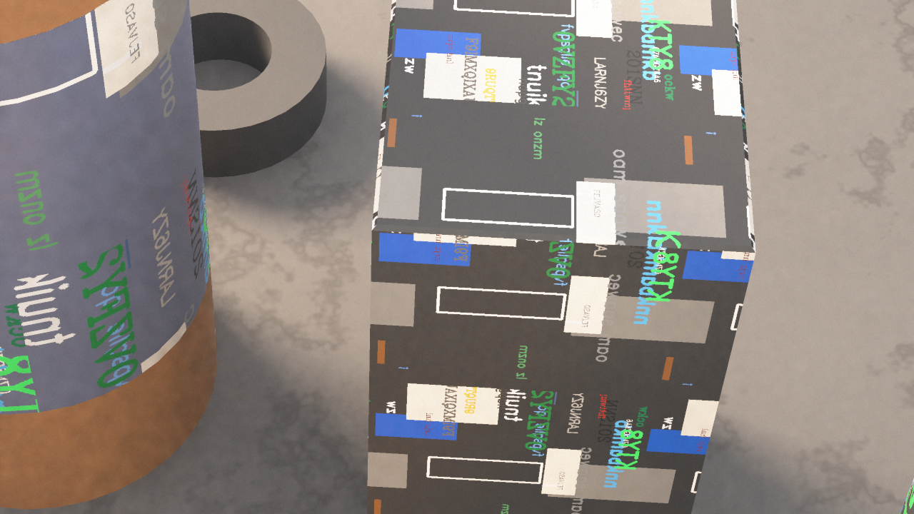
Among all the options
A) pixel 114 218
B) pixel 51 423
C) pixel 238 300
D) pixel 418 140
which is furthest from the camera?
pixel 238 300

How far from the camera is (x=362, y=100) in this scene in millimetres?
577

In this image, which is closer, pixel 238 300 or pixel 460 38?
pixel 460 38

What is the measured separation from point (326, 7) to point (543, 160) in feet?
0.897

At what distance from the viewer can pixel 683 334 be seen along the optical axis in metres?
0.348

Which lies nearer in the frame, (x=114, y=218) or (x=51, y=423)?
(x=114, y=218)

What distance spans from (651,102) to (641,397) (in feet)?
0.179

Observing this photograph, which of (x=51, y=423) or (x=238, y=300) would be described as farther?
(x=238, y=300)

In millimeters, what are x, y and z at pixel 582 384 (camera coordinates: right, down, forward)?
(23, 23, 360)

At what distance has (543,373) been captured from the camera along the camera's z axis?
0.358 metres

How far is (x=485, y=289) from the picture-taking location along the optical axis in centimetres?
34.0

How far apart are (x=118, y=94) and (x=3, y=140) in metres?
0.025

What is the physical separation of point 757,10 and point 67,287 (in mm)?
270

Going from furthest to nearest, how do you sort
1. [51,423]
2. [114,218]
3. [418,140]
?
[51,423] > [114,218] > [418,140]

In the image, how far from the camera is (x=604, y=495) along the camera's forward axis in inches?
15.27

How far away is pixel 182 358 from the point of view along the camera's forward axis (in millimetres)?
474

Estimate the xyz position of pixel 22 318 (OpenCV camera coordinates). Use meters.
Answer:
(-0.094, 0.013, 0.425)

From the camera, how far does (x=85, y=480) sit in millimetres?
477

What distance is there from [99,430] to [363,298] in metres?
0.092

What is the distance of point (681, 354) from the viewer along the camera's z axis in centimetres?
35.2

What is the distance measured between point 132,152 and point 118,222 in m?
0.018

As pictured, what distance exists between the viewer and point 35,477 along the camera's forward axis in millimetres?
472

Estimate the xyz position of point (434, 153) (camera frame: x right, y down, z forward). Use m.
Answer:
(-0.004, -0.018, 0.341)
